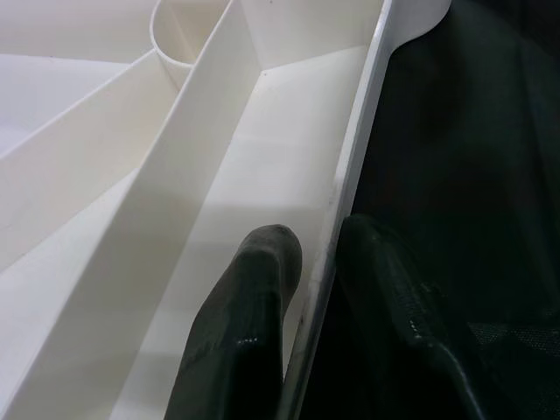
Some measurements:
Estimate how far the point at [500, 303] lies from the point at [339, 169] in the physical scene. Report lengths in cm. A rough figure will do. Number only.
7
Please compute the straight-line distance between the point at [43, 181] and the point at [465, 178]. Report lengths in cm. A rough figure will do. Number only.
18
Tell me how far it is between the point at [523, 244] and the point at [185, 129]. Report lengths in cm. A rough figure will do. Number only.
14
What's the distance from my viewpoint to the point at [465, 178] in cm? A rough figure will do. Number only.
15
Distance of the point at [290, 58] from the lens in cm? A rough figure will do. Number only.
20
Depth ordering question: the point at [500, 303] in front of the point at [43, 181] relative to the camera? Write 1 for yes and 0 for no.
1
